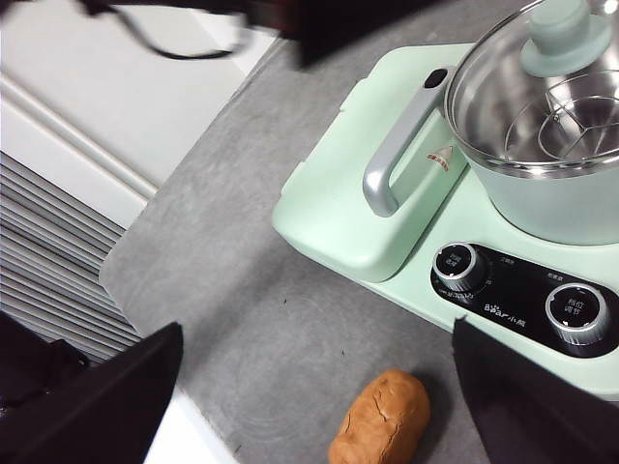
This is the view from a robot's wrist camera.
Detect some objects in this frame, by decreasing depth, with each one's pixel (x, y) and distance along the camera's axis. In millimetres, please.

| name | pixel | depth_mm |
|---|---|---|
| light green electric cooker | [479, 183] | 369 |
| brown bread loaf | [386, 422] | 319 |
| pot with glass lid | [532, 108] | 304 |

